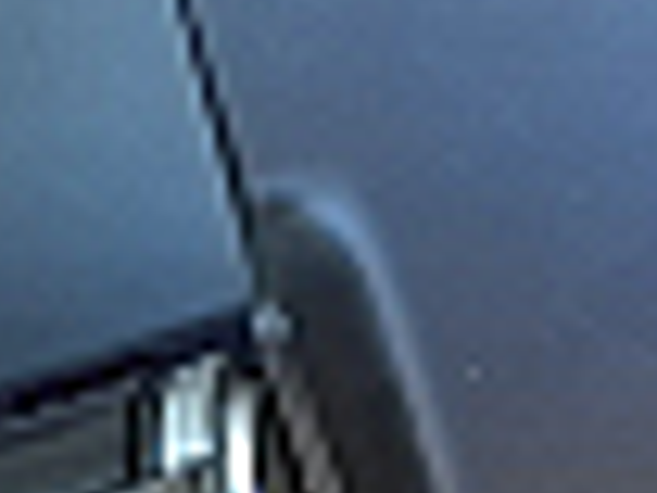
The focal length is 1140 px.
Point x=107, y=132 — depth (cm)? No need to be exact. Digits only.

49

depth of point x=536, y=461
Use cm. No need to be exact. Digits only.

39

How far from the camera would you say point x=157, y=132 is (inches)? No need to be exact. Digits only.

19

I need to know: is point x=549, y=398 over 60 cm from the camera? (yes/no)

no

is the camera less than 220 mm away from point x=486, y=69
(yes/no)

no

